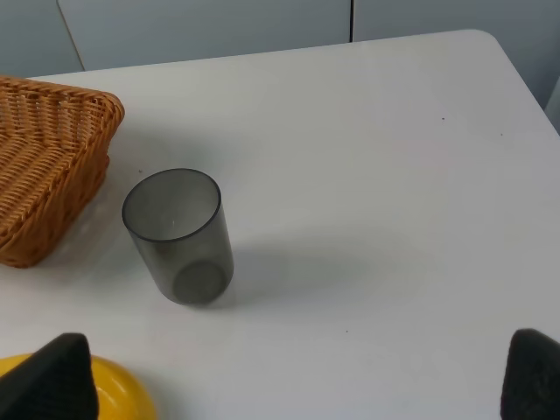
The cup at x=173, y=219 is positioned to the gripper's left.
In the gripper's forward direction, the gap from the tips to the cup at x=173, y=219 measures 27.1 cm.
